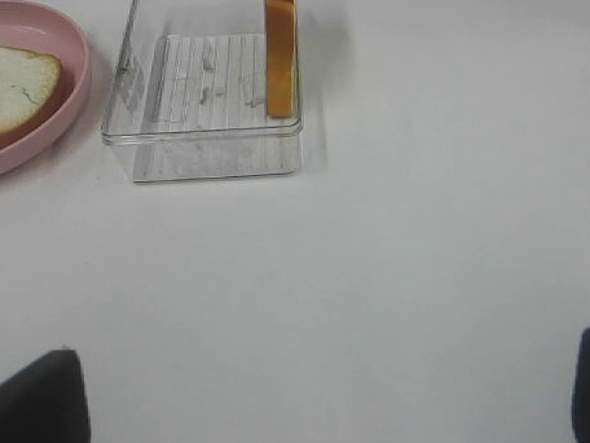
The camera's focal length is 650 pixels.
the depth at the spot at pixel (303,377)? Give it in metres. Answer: roughly 0.357 metres
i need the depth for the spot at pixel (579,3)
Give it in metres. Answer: roughly 0.570 metres
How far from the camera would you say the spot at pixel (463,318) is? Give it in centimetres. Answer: roughly 37.5 centimetres
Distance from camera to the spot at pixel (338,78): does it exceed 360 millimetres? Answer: yes
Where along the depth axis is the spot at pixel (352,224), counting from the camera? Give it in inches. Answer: roughly 16.7 inches
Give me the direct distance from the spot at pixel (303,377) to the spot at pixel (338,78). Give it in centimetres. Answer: roughly 26.2 centimetres
